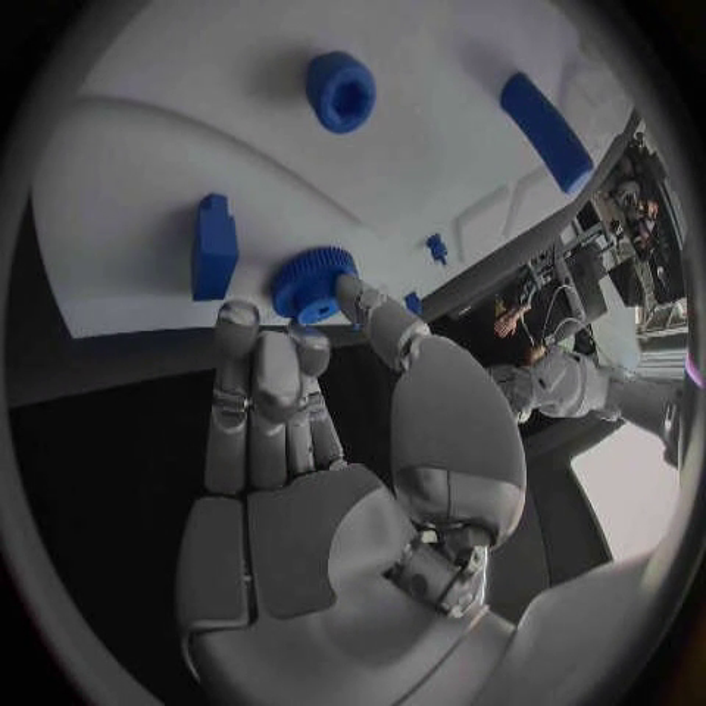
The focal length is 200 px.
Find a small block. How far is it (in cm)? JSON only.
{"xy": [215, 246], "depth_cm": 4.9}
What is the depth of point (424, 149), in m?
0.061
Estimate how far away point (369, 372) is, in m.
0.992
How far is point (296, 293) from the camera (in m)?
0.122
